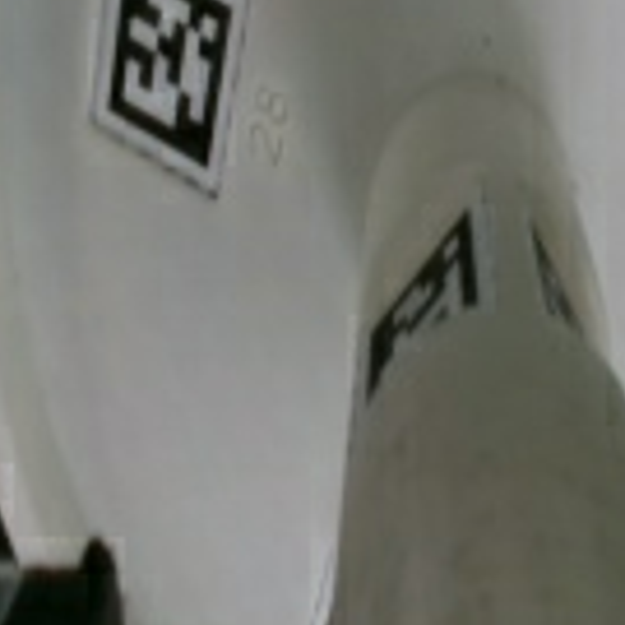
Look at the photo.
Q1. Distance of the spot at [317, 506] from the lens?
[1] 168mm
[2] 250mm
A1. [1]

Q2. What is the distance between the camera and the spot at [118, 219]?
[1] 302mm
[2] 584mm
[3] 156mm
[4] 1133mm
A2. [3]

Q3. At what distance from the camera does the spot at [405, 76] appear?
[1] 218mm
[2] 89mm
[3] 57mm
[4] 140mm
A3. [4]

Q4. In this photo, does the spot at [127, 201] lie less than 60mm from the point the shot was taken from?
[1] No
[2] Yes
A4. [1]

Q5. Quick one: depth of the spot at [229, 141]?
[1] 100mm
[2] 220mm
[3] 148mm
A5. [3]

Q6. Where along the depth axis is the spot at [233, 284], counting from the camera?
[1] 93mm
[2] 156mm
A6. [2]

Q7. From the camera, how far is the spot at [409, 590]?
[1] 71mm
[2] 39mm
A7. [1]

Q8. Distance of the spot at [118, 219] relative to the spot at [127, 201]?
A8. 3mm

